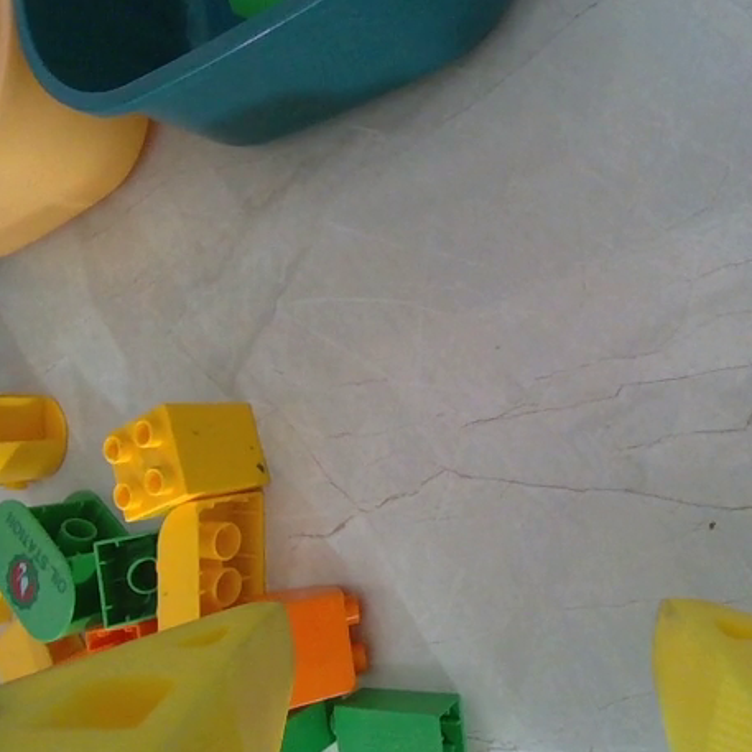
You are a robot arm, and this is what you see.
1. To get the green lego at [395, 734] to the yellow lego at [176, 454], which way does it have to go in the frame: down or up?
up
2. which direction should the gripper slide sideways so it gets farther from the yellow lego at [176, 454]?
right
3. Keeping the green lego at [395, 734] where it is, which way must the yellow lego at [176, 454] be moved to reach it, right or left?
right
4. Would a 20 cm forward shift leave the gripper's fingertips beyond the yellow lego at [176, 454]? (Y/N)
Y
